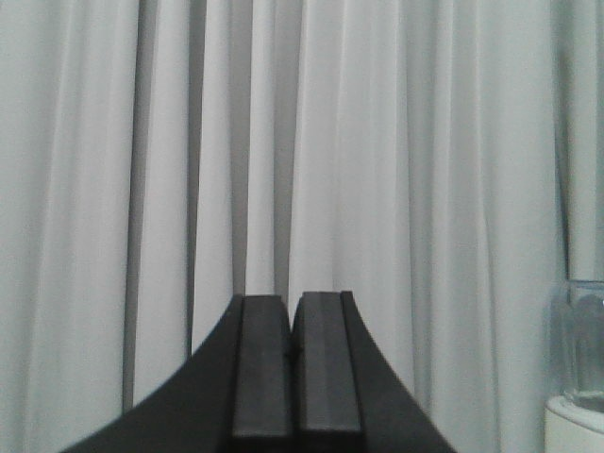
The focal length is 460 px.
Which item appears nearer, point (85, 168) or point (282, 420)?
point (282, 420)

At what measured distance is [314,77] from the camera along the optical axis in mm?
830

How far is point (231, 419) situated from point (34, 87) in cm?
90.8

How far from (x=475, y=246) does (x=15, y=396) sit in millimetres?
816

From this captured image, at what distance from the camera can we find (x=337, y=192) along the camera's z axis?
2.705ft

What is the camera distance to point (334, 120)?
833mm

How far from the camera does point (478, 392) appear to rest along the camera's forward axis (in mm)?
800

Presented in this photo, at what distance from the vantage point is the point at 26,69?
0.831 m

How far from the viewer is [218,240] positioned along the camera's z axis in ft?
2.570

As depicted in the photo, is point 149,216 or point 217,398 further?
point 149,216

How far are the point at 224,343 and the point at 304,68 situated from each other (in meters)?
0.793

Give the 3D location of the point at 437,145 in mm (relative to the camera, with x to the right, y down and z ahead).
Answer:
(264, -113, 839)

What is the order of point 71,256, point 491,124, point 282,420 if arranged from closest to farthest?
point 282,420 < point 71,256 < point 491,124

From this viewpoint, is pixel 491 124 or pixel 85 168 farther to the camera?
pixel 491 124

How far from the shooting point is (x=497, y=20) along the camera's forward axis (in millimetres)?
880

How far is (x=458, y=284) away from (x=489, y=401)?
203mm

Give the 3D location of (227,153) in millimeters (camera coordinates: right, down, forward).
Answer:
(-108, -96, 810)

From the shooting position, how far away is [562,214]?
863 mm

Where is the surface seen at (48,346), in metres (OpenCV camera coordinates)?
(-0.398, 0.228, 0.781)

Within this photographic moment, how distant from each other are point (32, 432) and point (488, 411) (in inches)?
29.62

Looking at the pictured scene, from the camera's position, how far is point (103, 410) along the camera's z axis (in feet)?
2.464

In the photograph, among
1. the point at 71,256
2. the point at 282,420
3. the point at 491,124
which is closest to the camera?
the point at 282,420

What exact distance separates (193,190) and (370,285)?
13.70 inches
